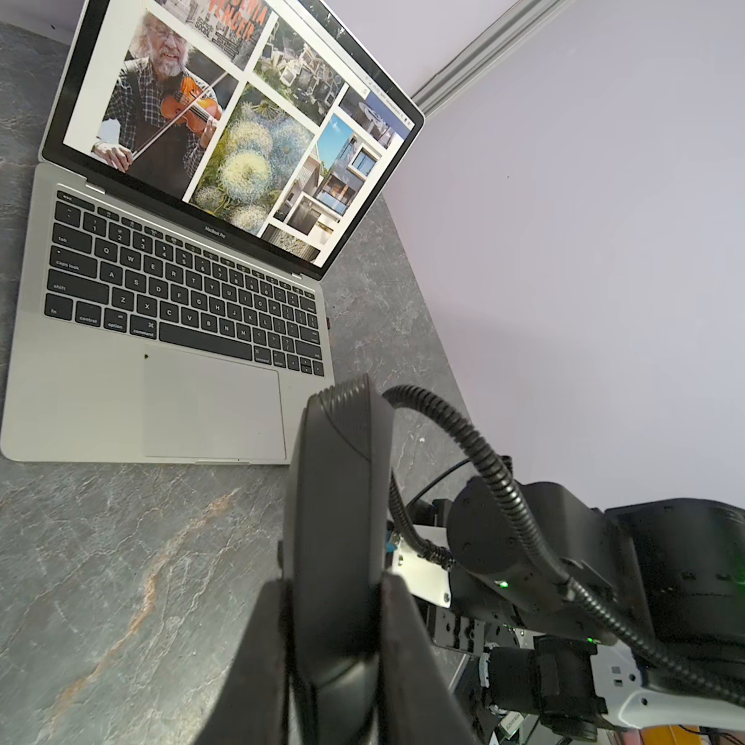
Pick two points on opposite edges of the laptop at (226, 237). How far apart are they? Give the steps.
True size ~ 30.8 cm
Edge pixels: (29, 212), (338, 252)
Apparent size = sqrt((338 - 29)**2 + (252 - 212)**2) = 312 px
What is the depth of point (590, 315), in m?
0.657
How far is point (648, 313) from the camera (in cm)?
61.8
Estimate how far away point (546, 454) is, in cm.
71.8
